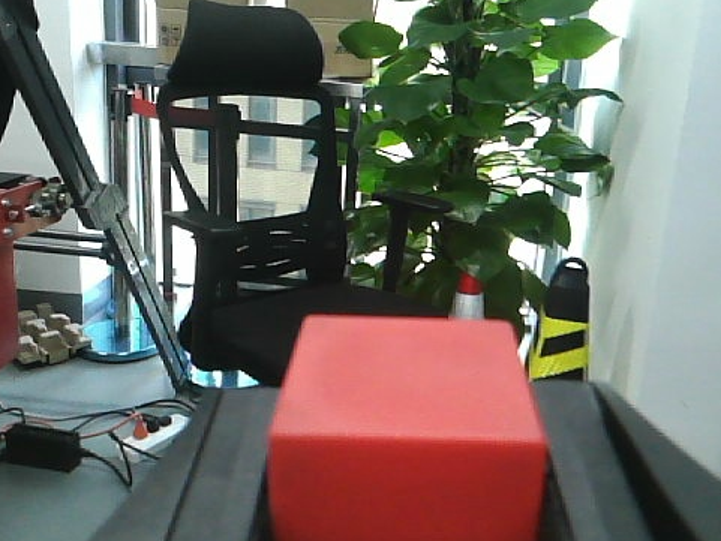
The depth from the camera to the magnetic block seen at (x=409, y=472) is 0.08 metres.
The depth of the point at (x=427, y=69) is 2.18 metres.
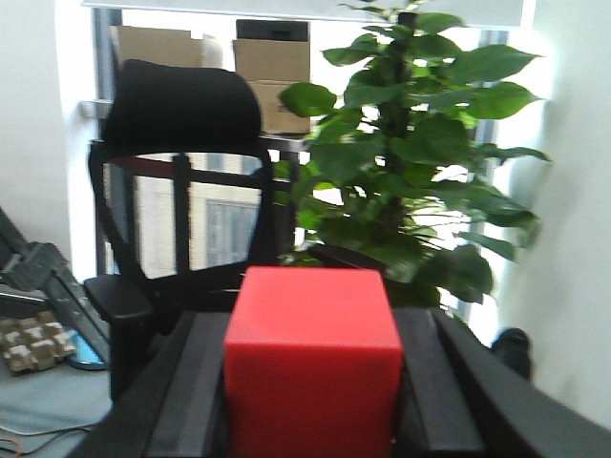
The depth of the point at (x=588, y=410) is 1.01 metres.
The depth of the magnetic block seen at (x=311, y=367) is 0.08 metres.
